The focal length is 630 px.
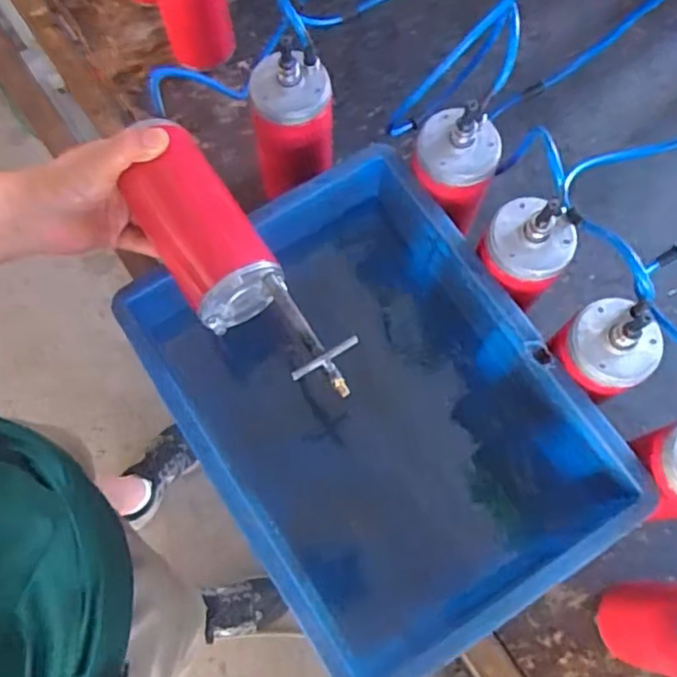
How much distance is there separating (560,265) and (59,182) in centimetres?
41.0

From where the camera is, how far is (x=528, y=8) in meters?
0.803

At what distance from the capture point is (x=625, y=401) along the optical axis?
2.234ft

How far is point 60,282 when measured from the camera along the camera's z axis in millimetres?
1494

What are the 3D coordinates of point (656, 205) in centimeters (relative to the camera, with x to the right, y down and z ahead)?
(37.9, -15.6, 76.6)

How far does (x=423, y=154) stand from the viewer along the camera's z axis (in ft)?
1.864

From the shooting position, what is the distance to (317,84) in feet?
1.940

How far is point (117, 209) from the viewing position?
560 mm

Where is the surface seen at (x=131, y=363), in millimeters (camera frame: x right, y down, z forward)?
(-474, 59, 1438)

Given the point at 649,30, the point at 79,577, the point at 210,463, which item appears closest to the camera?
the point at 79,577

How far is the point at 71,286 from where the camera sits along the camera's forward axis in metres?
1.499

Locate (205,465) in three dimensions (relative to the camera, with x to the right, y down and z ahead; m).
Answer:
(-0.108, 0.104, 0.504)

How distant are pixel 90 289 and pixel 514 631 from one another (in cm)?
125.2

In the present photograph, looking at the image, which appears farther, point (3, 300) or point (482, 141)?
point (3, 300)

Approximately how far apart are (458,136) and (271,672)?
113.9 centimetres

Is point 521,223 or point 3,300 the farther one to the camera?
point 3,300

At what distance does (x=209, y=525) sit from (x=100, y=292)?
60.9 centimetres

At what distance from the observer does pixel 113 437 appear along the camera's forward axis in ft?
4.591

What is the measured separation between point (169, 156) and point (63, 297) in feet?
3.658

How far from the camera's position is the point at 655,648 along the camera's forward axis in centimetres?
50.2

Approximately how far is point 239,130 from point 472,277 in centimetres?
37.2

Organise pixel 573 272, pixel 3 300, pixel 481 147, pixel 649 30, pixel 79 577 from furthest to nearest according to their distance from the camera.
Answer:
pixel 3 300 > pixel 649 30 > pixel 573 272 > pixel 481 147 > pixel 79 577

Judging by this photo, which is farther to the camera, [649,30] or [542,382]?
[649,30]
